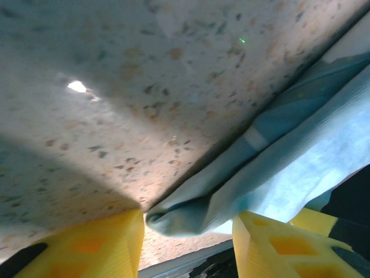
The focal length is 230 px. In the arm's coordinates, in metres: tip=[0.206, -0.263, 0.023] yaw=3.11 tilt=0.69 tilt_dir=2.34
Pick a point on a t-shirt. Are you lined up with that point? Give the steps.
T-shirt: pixel (174, 222)
Where the gripper would land if lowered straight down: (188, 221)
Error right in the picture: about -0.005 m
Error up in the picture: about -0.004 m
Picture right, in the arm's axes = (cos(yaw), sin(yaw)) = (cos(3.11), sin(3.11)) = (-1.000, 0.032)
Picture up, in the arm's axes = (-sin(yaw), cos(yaw)) = (-0.032, -1.000)
Move = error right * picture right + error up * picture up = -0.005 * (-1.000, 0.032) + (-0.004) * (-0.032, -1.000) = (0.005, 0.004) m
Target = tip + move = (0.206, -0.263) + (0.005, 0.004) = (0.211, -0.259) m
Distance to move = sqrt(0.005^2 + 0.004^2) = 0.006 m
Lined up (within 0.02 m)? 0.006 < 0.02, so yes
